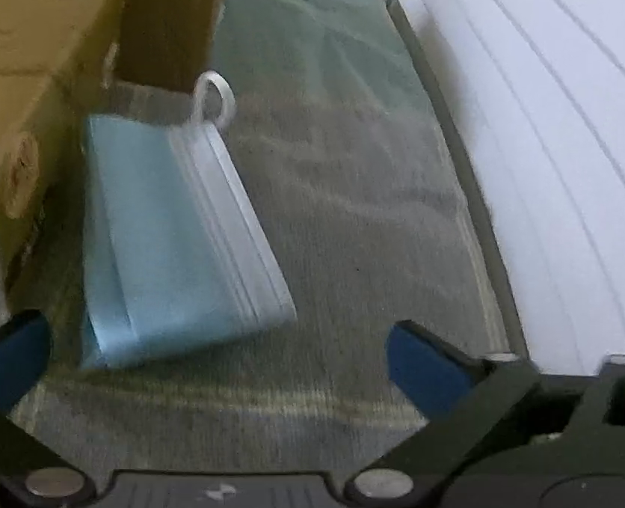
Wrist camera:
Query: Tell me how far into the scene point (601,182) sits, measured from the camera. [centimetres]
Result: 18.0
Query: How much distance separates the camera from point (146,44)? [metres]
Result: 0.225
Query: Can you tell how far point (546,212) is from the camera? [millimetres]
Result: 213
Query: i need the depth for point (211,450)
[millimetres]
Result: 142
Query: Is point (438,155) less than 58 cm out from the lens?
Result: yes
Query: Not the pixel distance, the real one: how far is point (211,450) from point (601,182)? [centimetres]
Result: 15.6
